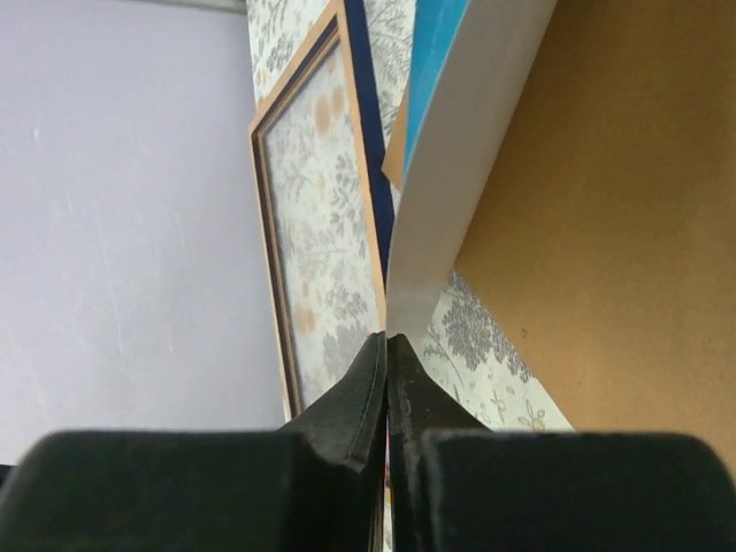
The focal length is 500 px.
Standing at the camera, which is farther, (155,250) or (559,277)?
(155,250)

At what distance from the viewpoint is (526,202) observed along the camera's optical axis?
0.894 feet

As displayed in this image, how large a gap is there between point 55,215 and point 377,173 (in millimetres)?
497

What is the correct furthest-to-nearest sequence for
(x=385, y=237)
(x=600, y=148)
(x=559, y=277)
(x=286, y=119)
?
(x=286, y=119) → (x=385, y=237) → (x=559, y=277) → (x=600, y=148)

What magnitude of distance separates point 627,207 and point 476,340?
140 mm

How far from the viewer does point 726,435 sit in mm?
189

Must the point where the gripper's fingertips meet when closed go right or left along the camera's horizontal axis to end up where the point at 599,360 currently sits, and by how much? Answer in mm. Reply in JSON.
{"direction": "right", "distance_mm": 109}

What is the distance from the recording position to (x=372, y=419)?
8.3 centimetres

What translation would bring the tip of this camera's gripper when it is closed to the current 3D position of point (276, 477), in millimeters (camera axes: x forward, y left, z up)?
(-117, 12, 7)

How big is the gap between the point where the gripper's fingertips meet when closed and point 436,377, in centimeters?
24.2

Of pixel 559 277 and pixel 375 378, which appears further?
pixel 559 277

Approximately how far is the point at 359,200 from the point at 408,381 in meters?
0.369

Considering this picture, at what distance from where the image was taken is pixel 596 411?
245 mm

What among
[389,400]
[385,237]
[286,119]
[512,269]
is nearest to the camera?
[389,400]

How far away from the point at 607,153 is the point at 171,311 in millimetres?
664

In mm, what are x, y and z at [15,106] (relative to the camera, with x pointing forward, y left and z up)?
(641, 441, 213)

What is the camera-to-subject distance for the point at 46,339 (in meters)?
0.675

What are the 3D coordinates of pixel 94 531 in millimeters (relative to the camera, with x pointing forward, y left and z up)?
(31, 17, -16)

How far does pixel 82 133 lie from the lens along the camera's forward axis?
0.677 meters

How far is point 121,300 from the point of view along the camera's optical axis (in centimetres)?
71.3

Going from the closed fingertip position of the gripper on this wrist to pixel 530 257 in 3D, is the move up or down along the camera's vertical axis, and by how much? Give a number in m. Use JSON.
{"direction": "up", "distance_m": 0.031}

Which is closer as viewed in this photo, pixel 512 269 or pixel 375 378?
pixel 375 378

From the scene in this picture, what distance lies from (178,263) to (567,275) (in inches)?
24.46

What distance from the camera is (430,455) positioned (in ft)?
0.113

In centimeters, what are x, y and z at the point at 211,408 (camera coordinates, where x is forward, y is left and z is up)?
(78.0, 24.3, -20.6)

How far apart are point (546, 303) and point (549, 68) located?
0.400ft

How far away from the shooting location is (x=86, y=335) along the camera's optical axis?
2.287 feet
